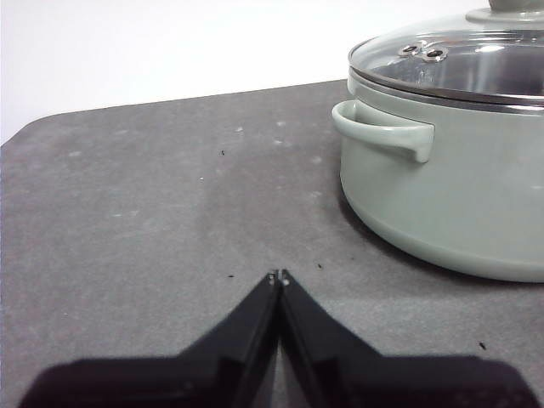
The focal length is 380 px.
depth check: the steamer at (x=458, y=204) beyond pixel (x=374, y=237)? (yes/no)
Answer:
No.
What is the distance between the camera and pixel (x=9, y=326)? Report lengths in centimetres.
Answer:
28.4 centimetres.
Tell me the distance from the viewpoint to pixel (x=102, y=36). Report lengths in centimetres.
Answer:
67.7 centimetres.
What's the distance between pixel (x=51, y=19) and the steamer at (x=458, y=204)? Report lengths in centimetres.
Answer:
71.2 centimetres.
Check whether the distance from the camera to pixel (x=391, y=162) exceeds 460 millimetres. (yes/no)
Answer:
No.
